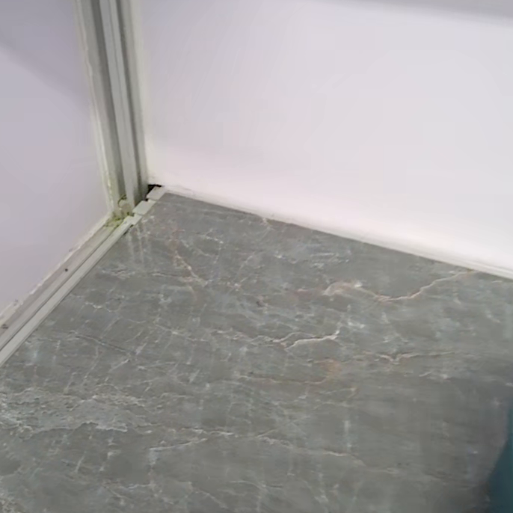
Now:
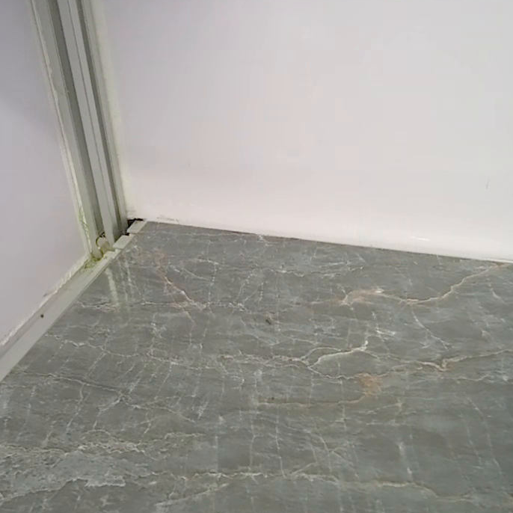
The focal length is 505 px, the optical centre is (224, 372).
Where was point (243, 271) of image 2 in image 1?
[244, 252]
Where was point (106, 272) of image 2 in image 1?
[125, 238]
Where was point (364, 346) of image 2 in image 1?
[335, 335]
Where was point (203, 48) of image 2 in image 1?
[227, 40]
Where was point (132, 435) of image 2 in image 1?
[135, 391]
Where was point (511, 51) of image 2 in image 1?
[500, 82]
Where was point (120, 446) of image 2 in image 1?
[125, 399]
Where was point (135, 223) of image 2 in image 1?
[154, 189]
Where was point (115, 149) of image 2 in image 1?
[141, 120]
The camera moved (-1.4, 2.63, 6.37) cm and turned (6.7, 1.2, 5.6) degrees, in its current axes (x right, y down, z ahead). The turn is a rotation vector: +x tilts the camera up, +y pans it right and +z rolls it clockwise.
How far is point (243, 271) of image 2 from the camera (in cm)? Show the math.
Same point in image 1: (244, 252)
Lens distortion: small, but non-square pixels can throw off triangulation
Estimated depth ≈ 39.5 cm
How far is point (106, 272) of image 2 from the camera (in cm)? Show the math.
Same point in image 1: (125, 238)
Lens distortion: small, but non-square pixels can throw off triangulation
Estimated depth ≈ 40.6 cm
